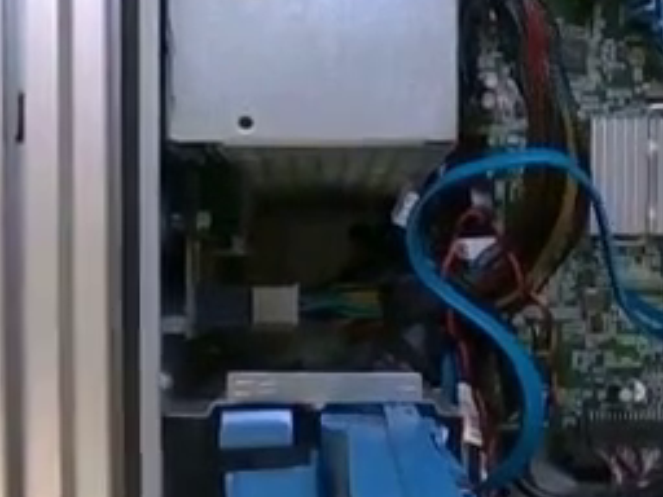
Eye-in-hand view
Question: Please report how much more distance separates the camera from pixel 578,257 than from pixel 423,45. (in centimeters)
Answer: 14.2 centimeters.

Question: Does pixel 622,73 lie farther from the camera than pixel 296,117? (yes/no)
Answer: Yes.

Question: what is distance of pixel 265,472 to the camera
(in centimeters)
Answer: 22.7 centimeters.

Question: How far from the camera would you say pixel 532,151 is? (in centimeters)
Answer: 26.6 centimeters.

